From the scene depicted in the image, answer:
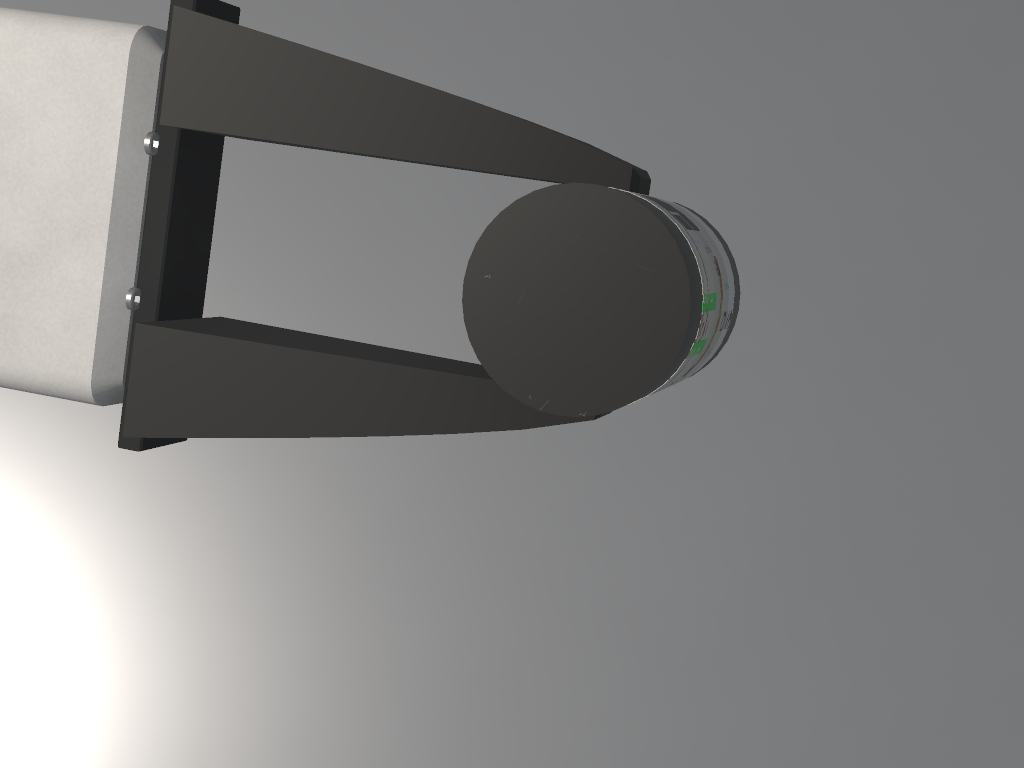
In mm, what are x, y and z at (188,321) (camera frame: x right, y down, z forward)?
(-73, -14, 373)

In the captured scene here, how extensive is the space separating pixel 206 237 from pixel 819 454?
8.74 inches

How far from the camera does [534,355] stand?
30.1 centimetres

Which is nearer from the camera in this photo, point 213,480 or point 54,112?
point 54,112

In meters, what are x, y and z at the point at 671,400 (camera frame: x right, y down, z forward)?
(0.050, 0.005, 0.523)

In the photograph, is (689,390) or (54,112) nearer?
(54,112)

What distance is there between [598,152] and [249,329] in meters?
0.092

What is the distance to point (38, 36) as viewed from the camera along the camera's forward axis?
14.15 inches

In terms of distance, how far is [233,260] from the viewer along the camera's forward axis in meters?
0.539

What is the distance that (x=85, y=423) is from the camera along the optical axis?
0.524m

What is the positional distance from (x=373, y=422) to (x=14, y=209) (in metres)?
0.094

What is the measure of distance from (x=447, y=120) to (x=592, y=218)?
58 mm

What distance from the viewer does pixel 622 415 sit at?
0.522m

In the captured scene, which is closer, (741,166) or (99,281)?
(99,281)

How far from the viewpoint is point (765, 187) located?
54.4 cm

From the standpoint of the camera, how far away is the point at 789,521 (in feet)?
1.676

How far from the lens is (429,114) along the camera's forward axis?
341mm

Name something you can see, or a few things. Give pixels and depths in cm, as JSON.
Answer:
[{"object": "bottle", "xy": [597, 297], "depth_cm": 29.7}]
